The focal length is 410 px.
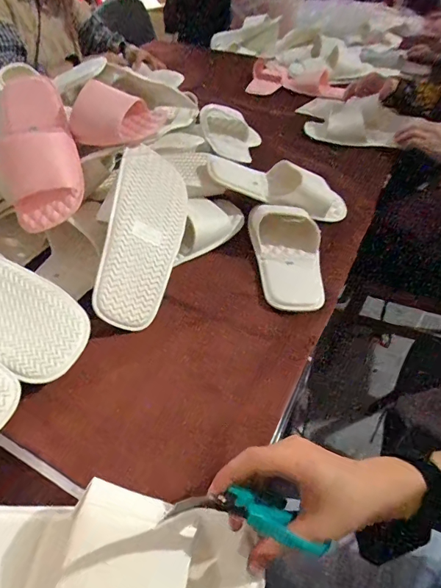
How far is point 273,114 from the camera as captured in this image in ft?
3.512

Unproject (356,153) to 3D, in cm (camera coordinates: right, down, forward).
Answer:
(31.7, -32.8, 96.3)

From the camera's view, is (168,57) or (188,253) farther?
(168,57)

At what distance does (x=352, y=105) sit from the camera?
0.975 metres

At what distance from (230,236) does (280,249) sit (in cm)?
8.2

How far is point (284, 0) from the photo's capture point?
184.6 cm

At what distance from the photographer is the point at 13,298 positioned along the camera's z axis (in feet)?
1.544

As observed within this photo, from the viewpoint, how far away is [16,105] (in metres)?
0.589

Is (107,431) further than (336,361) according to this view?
No

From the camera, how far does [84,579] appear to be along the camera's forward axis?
0.912 ft

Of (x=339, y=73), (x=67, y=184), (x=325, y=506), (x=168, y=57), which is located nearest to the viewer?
(x=325, y=506)

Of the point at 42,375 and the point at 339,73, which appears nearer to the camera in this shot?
the point at 42,375

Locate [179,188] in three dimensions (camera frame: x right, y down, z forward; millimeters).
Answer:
(-61, -159, 619)

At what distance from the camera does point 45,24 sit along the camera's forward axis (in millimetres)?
1159

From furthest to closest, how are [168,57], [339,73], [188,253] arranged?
[168,57] → [339,73] → [188,253]

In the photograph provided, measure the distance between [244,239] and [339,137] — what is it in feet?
1.445

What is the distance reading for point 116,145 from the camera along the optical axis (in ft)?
1.842

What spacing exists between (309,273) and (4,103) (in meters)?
0.497

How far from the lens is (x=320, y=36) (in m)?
1.215

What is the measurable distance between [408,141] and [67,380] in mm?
832

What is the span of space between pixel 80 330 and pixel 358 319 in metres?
0.956

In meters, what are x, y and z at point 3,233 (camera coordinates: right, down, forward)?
(-0.329, -0.092, 0.623)

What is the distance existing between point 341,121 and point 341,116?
0.024 meters
